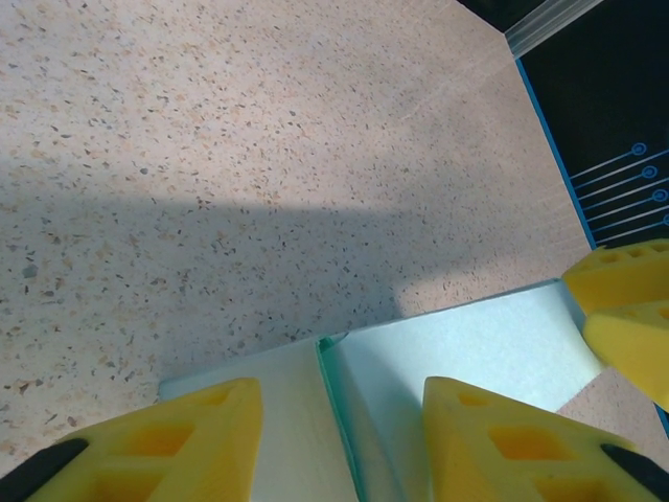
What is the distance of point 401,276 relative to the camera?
27.8 centimetres

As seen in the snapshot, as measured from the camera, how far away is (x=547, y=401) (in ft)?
0.428

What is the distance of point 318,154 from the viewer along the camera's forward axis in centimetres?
26.4

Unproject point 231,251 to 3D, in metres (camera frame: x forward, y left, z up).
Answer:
(0.199, 0.050, -0.001)

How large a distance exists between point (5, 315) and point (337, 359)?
12.0cm

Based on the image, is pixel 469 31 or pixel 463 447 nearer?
pixel 463 447

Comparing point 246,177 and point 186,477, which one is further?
point 246,177

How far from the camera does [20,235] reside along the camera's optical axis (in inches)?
5.70

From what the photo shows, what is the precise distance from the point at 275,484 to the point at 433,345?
0.052 meters

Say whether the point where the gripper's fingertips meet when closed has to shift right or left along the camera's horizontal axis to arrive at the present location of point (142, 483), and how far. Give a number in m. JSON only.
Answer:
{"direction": "left", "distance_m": 0.029}

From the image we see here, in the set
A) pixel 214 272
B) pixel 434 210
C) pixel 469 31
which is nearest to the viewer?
pixel 214 272

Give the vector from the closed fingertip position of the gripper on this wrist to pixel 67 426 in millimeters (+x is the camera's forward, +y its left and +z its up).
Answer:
(43, 91, -25)

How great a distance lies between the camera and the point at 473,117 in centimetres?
45.4

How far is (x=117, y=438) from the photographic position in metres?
0.064

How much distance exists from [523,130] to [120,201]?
54.0cm

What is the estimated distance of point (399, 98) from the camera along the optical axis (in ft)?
1.177

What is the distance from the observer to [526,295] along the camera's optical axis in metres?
0.157

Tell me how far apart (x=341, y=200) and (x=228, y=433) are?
20.6 centimetres

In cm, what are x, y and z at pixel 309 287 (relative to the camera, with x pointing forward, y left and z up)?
(22.3, 1.3, -2.0)

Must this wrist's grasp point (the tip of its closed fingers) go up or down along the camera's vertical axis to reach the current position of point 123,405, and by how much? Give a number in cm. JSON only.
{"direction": "down", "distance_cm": 2.3}

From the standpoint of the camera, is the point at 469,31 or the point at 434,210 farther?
the point at 469,31

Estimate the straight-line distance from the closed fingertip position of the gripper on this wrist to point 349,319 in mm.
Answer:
141

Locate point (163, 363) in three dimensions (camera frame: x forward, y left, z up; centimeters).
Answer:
(16.2, 6.8, -4.5)

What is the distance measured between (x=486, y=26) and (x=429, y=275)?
0.500 m

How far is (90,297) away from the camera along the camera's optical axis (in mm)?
153

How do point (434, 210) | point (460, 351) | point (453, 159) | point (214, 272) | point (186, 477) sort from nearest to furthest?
point (186, 477), point (460, 351), point (214, 272), point (434, 210), point (453, 159)

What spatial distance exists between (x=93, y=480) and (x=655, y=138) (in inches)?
29.15
